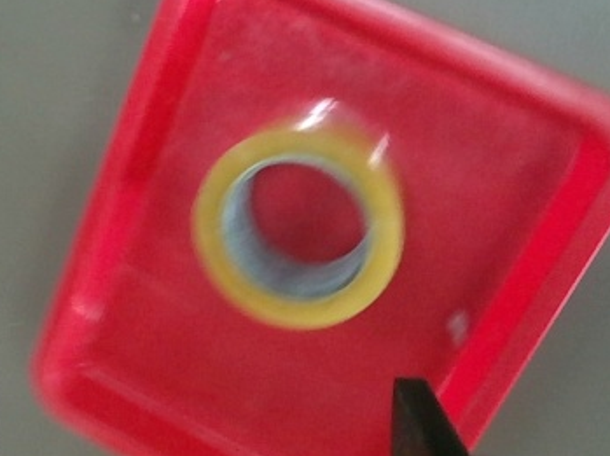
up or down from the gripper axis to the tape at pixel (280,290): Down.
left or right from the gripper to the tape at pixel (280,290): Right.
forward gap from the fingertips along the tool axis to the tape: 212 mm.
